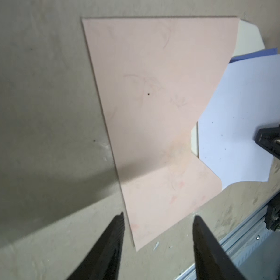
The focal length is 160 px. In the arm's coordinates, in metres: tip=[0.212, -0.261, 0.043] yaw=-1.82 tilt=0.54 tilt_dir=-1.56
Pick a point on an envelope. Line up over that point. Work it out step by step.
Envelope: pixel (155, 97)
Spot straight below the gripper: (134, 193)
Error right in the image ≈ 0.017 m
Error up in the image ≈ 0.067 m
Image right, in the arm's axes = (cos(yaw), sin(yaw)) = (cos(-1.82), sin(-1.82)) = (-0.247, -0.969)
Image up, in the arm's axes = (-sin(yaw), cos(yaw)) = (0.969, -0.247)
Move = error right × image right + error up × image up = 0.017 × (-0.247, -0.969) + 0.067 × (0.969, -0.247) = (0.061, -0.033) m
New position = tip + move = (0.212, -0.261) + (0.061, -0.033) = (0.273, -0.294) m
Distance to move = √(0.061² + (-0.033)²) = 0.069 m
Lined up to begin with (within 0.02 m)? 0.069 ≥ 0.02, so no
